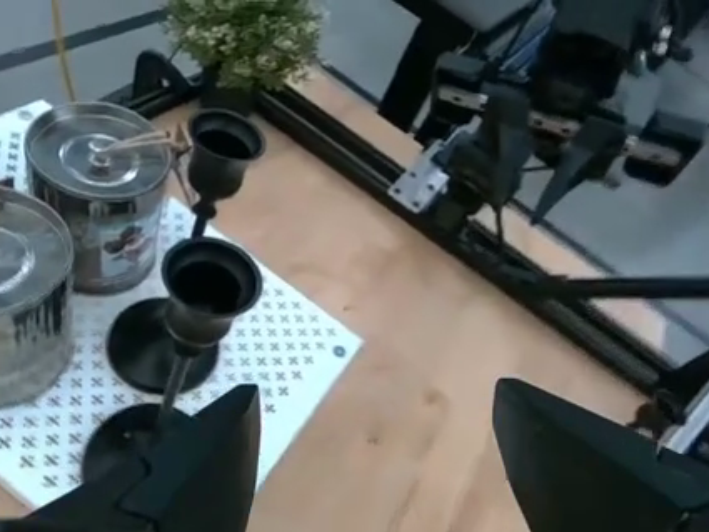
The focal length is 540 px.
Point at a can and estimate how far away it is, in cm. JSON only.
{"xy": [102, 189], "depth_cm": 28.0}
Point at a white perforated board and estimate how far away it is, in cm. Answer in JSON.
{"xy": [291, 349], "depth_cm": 37.3}
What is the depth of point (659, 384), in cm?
70.2
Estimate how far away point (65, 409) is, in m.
0.296
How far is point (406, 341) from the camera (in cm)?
61.2
